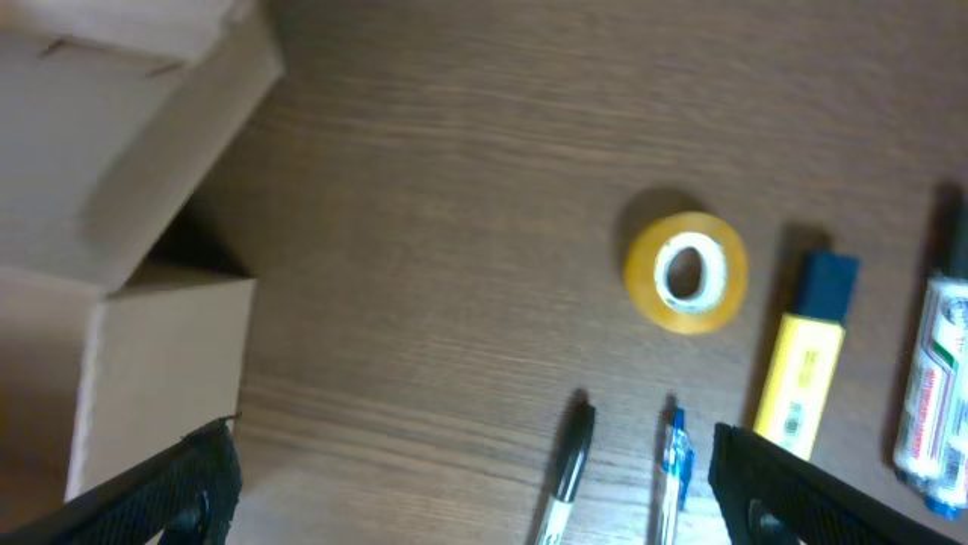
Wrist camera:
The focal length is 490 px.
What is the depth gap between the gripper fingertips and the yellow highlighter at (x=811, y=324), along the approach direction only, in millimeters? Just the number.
129
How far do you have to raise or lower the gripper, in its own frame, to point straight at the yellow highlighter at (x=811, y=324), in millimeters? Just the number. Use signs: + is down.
48
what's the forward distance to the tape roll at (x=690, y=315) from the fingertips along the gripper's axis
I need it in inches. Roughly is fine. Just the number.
5
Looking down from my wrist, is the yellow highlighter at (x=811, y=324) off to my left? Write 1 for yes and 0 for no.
0
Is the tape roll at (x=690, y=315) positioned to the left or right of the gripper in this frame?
right
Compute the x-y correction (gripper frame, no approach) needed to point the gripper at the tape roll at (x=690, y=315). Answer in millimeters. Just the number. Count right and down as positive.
(100, 45)
